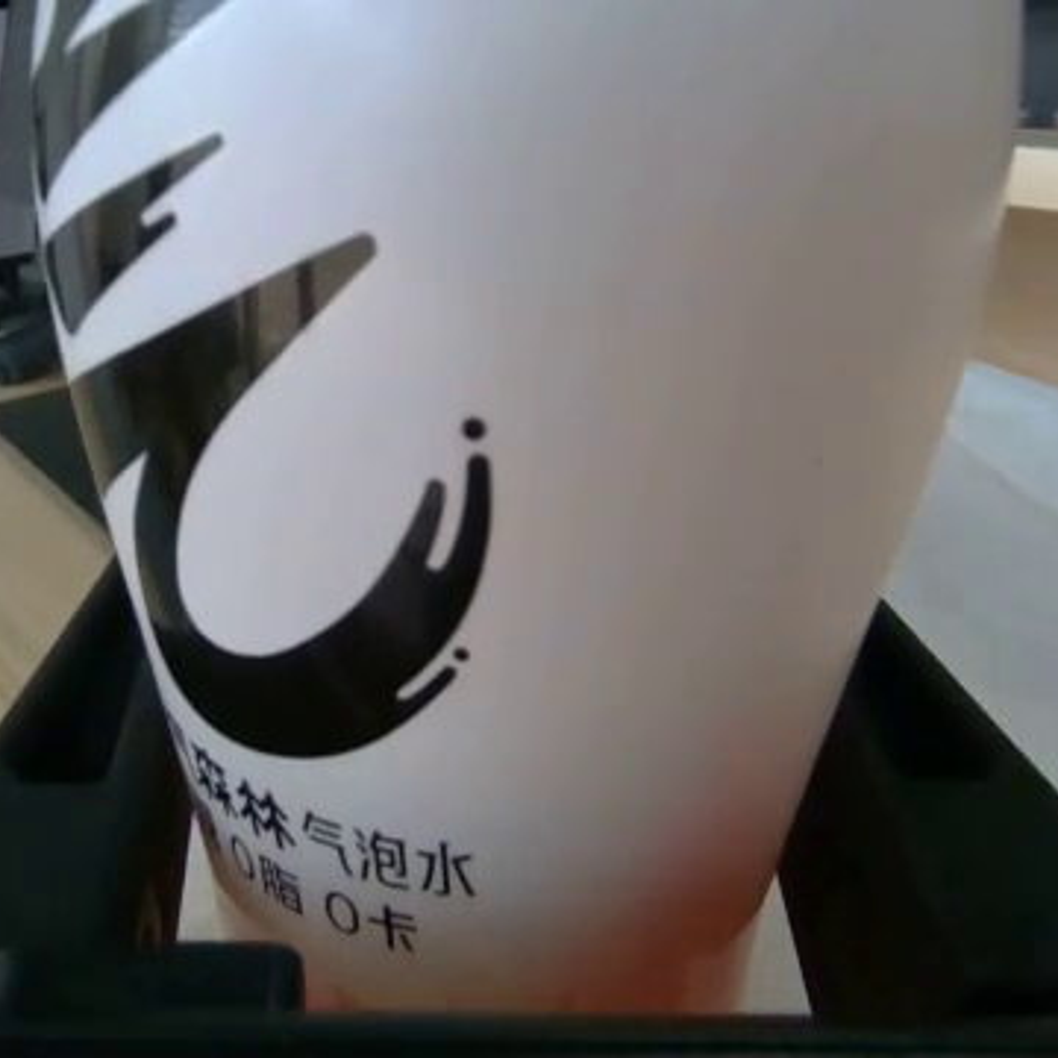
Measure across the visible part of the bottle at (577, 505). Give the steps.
Real size ≈ 6.0 cm
Edges: (104, 505), (915, 505)
Apparent size = 915 - 104 = 811 px
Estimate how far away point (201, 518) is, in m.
0.068
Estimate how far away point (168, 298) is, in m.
0.062
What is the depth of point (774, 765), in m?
0.077
